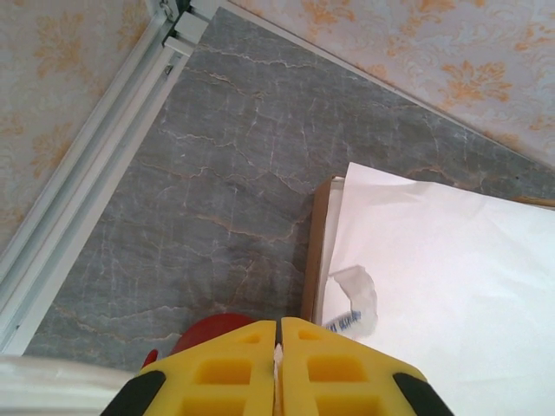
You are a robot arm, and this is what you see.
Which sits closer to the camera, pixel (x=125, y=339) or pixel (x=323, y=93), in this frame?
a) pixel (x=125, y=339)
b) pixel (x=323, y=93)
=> a
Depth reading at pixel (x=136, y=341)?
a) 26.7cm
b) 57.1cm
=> a
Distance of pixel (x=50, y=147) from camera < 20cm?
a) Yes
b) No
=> b
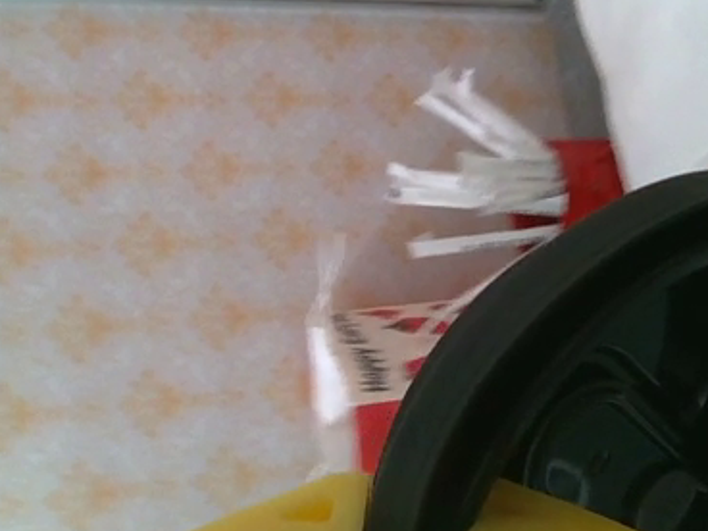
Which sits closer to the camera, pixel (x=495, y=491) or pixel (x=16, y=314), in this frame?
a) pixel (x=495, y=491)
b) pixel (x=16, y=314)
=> a
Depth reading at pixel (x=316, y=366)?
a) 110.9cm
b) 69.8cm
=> b
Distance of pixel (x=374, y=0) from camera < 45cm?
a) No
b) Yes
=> a
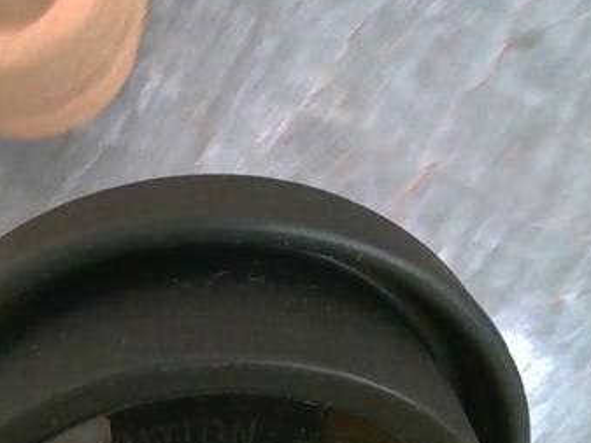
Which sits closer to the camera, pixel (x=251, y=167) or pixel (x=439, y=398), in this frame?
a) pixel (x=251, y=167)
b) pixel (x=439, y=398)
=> b
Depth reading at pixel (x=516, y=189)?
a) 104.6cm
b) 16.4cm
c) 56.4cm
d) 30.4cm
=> d
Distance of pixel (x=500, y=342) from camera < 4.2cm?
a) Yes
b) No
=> b
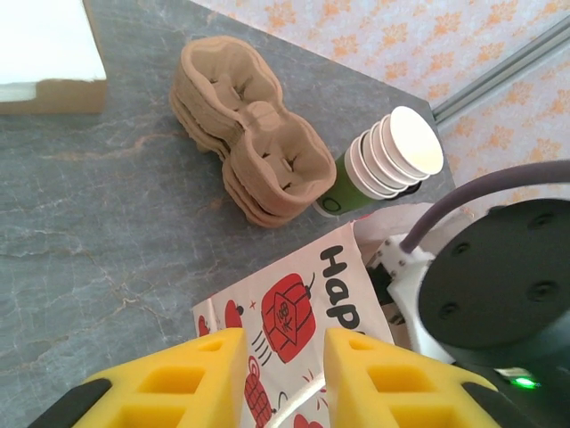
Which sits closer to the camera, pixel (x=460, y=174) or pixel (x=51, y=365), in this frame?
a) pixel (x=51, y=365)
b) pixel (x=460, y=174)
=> a
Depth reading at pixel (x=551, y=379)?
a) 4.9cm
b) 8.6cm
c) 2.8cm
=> b
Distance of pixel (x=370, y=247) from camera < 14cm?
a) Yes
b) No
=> b
